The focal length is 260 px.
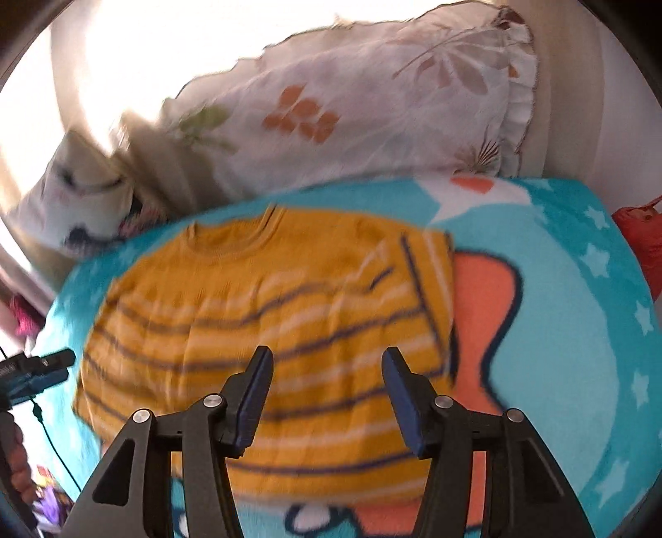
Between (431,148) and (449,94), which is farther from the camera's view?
(431,148)

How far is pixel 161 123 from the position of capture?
0.244 meters

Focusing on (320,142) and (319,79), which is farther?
(320,142)

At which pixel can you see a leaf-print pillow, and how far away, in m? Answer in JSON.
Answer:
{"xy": [372, 108], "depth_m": 0.220}

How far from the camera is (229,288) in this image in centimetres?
20.8

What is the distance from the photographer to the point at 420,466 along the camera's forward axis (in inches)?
4.23

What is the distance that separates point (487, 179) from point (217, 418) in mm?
367

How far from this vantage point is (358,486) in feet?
0.346

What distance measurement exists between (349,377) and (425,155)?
0.268m

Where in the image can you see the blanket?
(579,314)

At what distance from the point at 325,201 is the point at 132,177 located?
0.323 metres

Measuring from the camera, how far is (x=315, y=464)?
0.117 m

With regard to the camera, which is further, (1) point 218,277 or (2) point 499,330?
(1) point 218,277

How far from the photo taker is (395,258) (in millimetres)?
201

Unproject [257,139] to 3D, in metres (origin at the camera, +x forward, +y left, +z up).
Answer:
(0.257, 0.083, 0.170)

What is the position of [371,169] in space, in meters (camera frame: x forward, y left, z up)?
(0.291, -0.054, 0.142)

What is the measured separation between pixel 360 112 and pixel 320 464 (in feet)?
1.002

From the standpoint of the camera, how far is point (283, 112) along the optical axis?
0.226m

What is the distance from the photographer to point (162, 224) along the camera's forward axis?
38.8 cm
